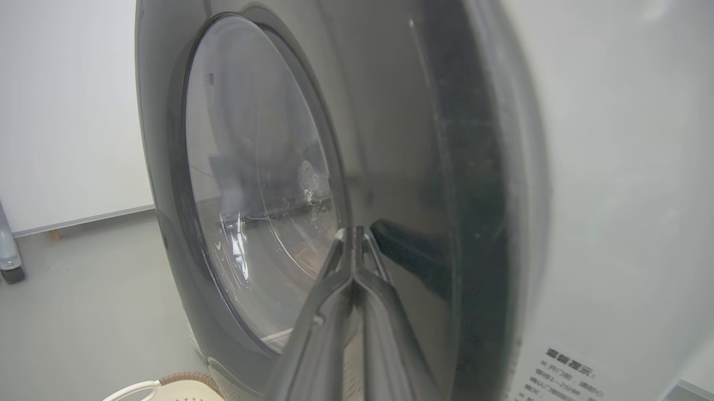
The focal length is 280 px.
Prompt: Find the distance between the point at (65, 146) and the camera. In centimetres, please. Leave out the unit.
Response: 87.8

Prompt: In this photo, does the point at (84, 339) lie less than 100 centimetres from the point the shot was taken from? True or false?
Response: True

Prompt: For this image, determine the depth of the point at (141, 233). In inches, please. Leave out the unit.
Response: 41.2

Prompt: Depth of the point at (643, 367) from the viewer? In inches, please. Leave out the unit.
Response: 4.3

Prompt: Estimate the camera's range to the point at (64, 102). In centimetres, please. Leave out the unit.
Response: 83.5

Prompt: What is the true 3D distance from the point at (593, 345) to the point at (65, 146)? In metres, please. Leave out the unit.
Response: 1.333

